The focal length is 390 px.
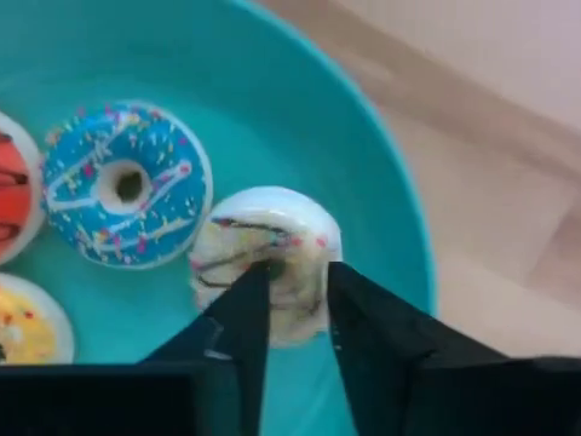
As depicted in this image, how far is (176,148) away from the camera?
109 millimetres

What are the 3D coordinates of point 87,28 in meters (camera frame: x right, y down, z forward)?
(-0.057, -0.054, 0.107)

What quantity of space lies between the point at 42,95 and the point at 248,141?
64 millimetres

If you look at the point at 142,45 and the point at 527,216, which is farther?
the point at 527,216

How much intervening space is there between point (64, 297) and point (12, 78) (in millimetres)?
70

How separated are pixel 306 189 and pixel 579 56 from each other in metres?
0.106

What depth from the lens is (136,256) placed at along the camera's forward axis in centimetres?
11.1

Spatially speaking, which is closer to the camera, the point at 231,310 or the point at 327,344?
the point at 231,310

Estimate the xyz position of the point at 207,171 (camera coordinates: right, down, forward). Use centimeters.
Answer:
(-2.4, -1.4, 11.4)

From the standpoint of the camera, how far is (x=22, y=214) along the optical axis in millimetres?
106

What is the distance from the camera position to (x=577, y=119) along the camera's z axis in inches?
5.64

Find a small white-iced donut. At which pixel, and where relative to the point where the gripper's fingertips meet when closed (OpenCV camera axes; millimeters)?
[245,242], offset (-16, -11, -5)

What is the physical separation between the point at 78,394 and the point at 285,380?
115 mm

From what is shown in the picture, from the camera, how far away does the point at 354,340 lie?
8.4cm

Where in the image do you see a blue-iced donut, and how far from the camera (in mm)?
[125, 183], 115 mm

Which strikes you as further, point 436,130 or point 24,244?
point 436,130

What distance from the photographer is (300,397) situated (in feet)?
0.456

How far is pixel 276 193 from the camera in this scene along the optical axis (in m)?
0.110

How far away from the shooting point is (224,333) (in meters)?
0.065
